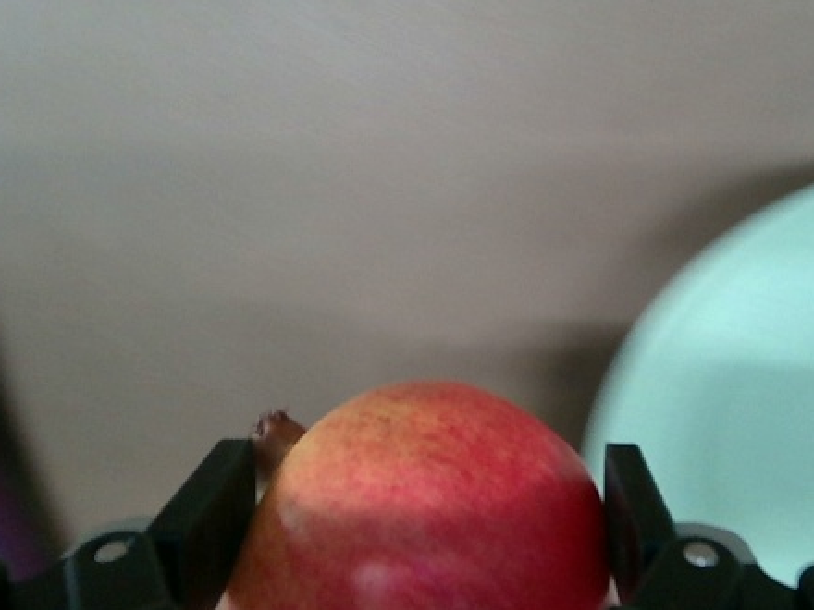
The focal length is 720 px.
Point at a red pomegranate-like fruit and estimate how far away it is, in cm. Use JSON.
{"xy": [419, 516], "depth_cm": 12.0}
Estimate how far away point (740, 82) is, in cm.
22.9
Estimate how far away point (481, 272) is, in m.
0.253
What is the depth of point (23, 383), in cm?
29.3
